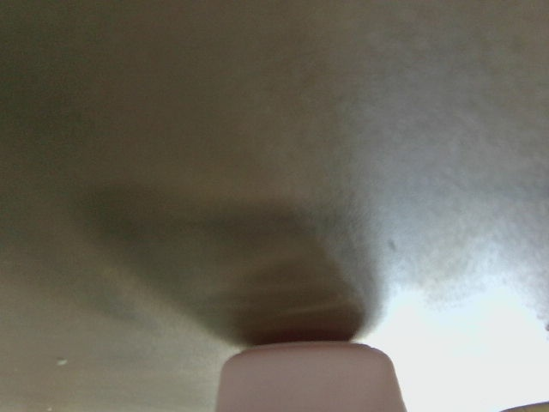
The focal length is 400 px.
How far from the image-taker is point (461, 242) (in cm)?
8.0

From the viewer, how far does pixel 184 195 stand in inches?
2.49

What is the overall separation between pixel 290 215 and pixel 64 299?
2.59 inches

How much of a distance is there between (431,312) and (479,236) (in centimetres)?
4.6

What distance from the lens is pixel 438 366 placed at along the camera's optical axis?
0.599ft

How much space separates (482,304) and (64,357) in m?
0.144

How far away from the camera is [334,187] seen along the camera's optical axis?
63 mm

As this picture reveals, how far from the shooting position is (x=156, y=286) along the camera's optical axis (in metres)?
0.094

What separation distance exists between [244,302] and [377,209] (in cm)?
5.1

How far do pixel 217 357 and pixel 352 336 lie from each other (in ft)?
0.176

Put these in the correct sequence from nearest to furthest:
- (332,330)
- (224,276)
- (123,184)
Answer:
1. (123,184)
2. (224,276)
3. (332,330)

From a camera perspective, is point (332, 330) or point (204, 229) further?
point (332, 330)

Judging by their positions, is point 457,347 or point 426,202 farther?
point 457,347

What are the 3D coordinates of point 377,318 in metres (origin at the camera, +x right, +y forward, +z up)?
(0.031, 0.119, -0.034)

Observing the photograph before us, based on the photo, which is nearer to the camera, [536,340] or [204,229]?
[204,229]

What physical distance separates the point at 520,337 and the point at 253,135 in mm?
142

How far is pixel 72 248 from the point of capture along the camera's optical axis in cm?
7.7

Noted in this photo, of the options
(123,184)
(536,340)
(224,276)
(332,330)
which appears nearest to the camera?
(123,184)

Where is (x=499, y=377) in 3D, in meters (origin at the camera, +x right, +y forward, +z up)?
(0.120, 0.212, -0.093)

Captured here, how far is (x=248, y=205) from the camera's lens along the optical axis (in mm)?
66

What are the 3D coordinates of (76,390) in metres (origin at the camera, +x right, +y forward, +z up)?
(-0.103, 0.206, -0.097)

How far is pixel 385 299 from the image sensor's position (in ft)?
0.349

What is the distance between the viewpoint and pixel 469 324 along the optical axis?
0.128 meters
